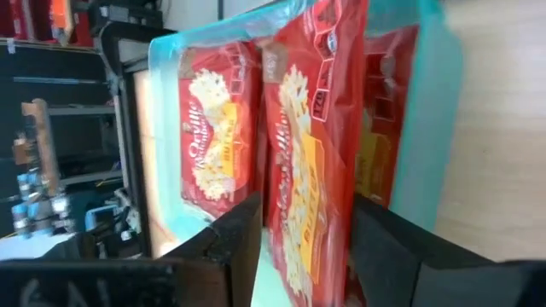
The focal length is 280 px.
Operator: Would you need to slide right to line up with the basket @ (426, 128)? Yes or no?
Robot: Yes
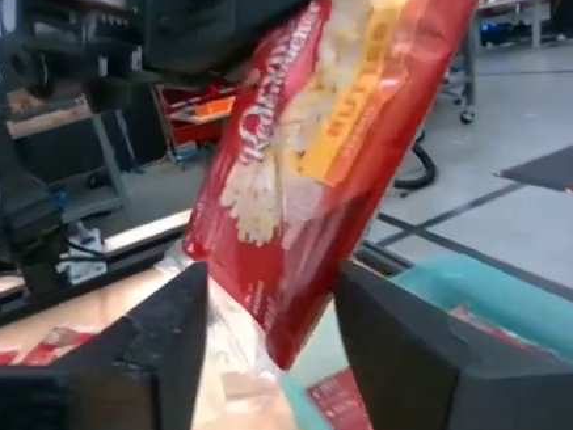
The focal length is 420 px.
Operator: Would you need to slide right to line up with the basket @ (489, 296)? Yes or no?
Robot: Yes
